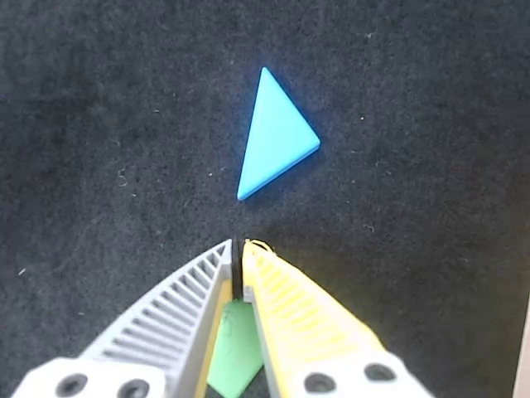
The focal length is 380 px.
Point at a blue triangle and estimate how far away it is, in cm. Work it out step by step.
Position in the image: (277, 137)
Edge pixels: (249, 133), (319, 147)
Size in the image = √((319 − 249)² + (147 − 133)²) = 71 px
Real size ≈ 2.4 cm
Distance = focal length × real size / size in the image = 380 × 2.4 / 71 = 12.8 cm
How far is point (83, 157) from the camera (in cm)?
14.1
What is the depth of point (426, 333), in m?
0.126
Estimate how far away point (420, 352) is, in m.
0.126
